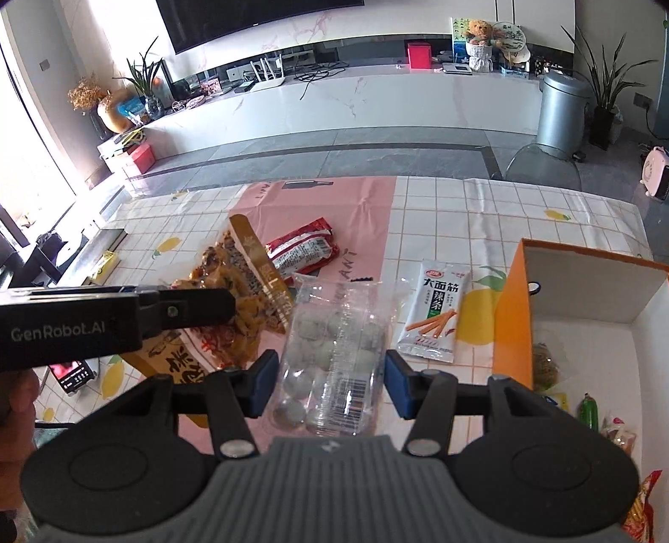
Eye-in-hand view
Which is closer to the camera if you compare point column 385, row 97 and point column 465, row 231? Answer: Point column 465, row 231
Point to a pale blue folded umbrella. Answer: I don't see the pale blue folded umbrella anywhere in the frame.
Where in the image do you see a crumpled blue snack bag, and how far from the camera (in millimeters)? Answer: I'd need a view that shows the crumpled blue snack bag, and this one doesn't.
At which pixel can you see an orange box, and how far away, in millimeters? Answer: column 512, row 318, 249 mm
